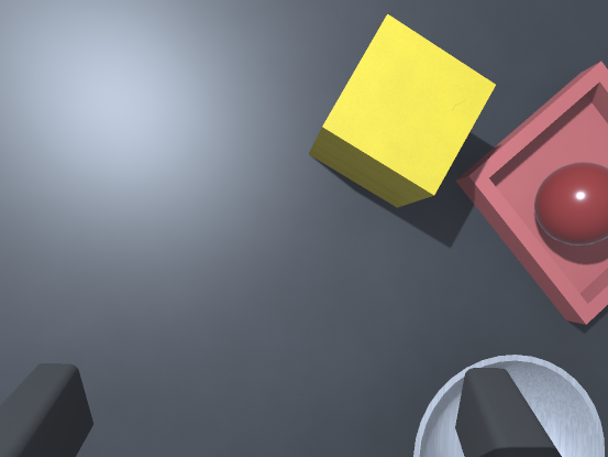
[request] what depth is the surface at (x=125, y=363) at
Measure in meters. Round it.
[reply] 0.25 m
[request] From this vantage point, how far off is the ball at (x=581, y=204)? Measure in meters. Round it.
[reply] 0.23 m
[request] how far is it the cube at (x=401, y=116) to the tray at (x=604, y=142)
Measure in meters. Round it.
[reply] 0.14 m
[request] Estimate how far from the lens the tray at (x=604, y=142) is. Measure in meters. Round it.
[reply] 0.27 m
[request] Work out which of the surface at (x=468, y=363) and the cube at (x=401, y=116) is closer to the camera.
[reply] the cube at (x=401, y=116)
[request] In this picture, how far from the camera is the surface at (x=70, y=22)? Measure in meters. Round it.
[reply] 0.25 m
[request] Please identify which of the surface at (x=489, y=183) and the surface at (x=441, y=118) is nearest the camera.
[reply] the surface at (x=441, y=118)
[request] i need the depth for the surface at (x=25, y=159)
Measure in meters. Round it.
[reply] 0.25 m
